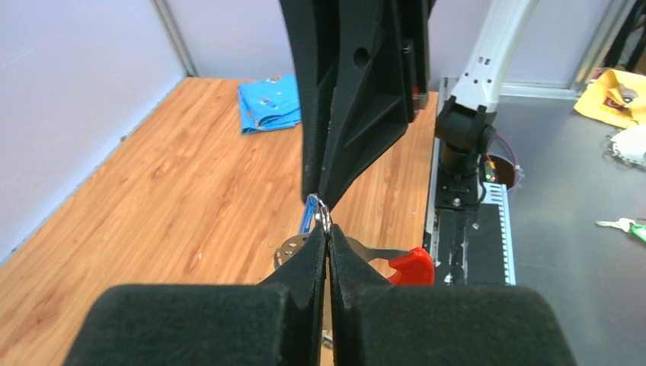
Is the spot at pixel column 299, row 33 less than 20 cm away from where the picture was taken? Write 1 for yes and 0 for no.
1
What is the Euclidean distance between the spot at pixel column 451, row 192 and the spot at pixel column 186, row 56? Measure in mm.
roughly 830 mm
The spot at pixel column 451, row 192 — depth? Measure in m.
roughly 0.574 m
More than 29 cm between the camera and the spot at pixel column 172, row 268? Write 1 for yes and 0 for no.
1
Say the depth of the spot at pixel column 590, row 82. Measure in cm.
roughly 72.9 cm
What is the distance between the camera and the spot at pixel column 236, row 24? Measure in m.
roughly 0.843 m
